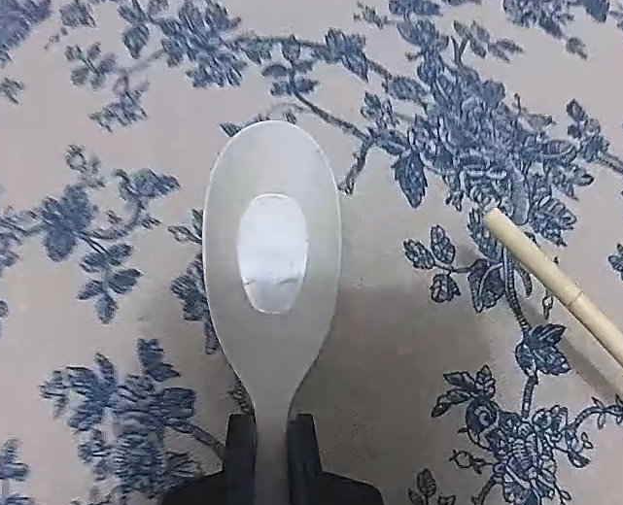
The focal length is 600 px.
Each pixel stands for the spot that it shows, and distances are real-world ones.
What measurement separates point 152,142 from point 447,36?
11.6cm

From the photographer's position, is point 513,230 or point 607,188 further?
point 607,188

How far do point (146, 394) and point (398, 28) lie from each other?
158 mm

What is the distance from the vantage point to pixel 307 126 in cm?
19.1

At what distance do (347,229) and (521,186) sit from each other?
0.192 feet

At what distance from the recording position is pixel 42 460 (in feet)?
0.458

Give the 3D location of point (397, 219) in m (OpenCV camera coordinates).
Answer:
(0.025, -0.010, 0.174)

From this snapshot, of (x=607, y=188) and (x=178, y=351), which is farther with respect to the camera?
(x=607, y=188)

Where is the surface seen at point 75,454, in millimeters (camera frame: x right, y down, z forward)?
(-61, 52, 141)

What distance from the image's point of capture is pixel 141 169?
184mm

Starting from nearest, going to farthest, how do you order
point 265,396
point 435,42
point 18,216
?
1. point 265,396
2. point 18,216
3. point 435,42

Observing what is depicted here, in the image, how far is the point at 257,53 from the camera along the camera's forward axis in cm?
20.7

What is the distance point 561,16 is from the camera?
0.728ft

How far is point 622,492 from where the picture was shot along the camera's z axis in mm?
135

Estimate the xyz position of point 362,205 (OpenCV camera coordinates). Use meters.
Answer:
(0.015, -0.014, 0.176)

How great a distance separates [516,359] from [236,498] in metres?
0.092

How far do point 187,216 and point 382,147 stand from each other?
6.5 cm

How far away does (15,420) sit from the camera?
0.145 meters

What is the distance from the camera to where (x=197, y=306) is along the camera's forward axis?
161 mm

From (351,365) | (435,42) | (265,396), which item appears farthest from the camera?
(435,42)

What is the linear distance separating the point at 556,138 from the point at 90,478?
17.8 centimetres

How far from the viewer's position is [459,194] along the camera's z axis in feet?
0.584

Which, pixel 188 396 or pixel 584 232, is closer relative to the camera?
pixel 188 396
